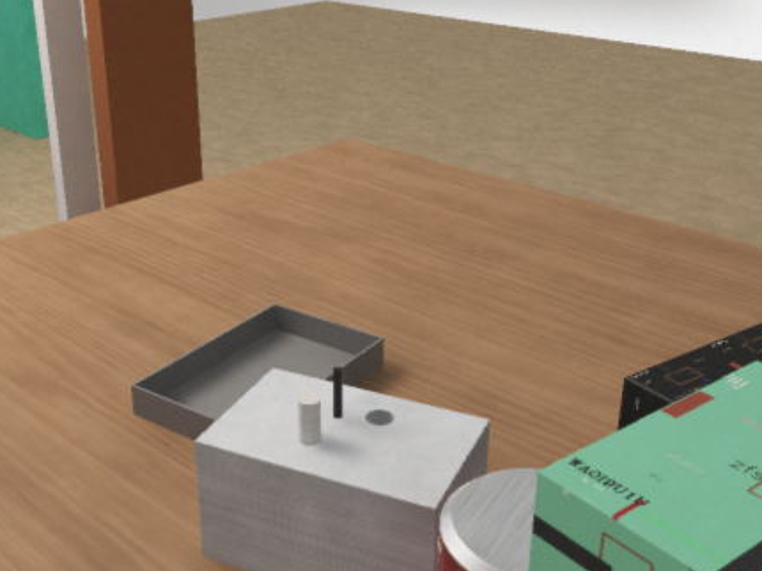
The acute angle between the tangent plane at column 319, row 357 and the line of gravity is 90 deg.
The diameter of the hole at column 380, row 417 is 1.5 cm.
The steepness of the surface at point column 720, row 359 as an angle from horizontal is 0 deg.
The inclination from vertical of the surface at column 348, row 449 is 90 deg.
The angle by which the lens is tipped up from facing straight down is 66 deg.
